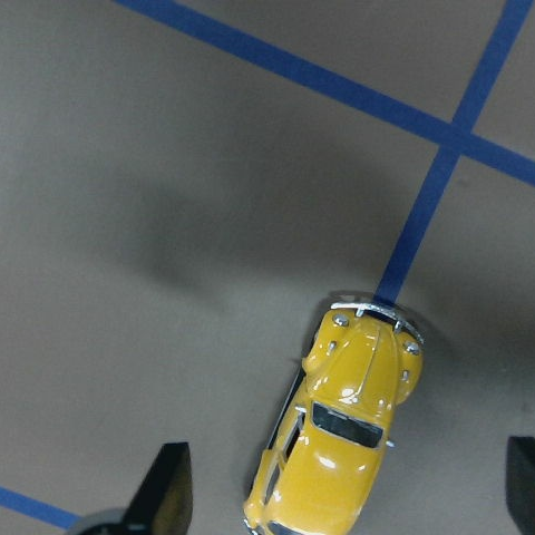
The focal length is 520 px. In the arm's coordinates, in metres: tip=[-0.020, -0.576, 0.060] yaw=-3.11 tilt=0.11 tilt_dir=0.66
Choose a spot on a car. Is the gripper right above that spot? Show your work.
Car: at (361, 368)
Spot straight below the gripper: (345, 401)
Gap right in the image ≈ 0.006 m
Gap up in the image ≈ 0.011 m
Image right, in the arm's axes = (cos(yaw), sin(yaw)) = (cos(-3.11), sin(-3.11)) = (-1.000, -0.032)
Image up, in the arm's axes = (-sin(yaw), cos(yaw)) = (0.032, -1.000)
Move = gap right × image right + gap up × image up = 0.006 × (-1.000, -0.032) + 0.011 × (0.032, -1.000) = (-0.006, -0.011) m
New position = tip + move = (-0.020, -0.576) + (-0.006, -0.011) = (-0.026, -0.587) m
Distance to move = √((-0.006)² + (-0.011)²) = 0.013 m
Lined up (within 0.02 m)? 0.013 < 0.02, so yes
